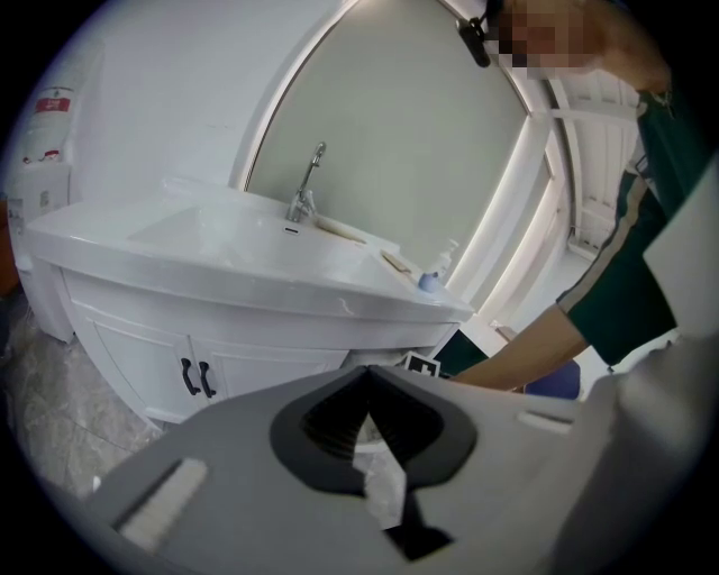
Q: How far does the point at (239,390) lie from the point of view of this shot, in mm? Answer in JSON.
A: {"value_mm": 284}
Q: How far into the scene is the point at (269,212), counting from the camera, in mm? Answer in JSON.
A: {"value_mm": 505}
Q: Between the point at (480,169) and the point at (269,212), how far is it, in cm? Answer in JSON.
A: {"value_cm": 136}
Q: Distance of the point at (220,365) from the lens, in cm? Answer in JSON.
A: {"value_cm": 24}
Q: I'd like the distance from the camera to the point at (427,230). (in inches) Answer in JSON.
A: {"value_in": 40}
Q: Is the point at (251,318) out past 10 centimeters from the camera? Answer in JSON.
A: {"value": true}
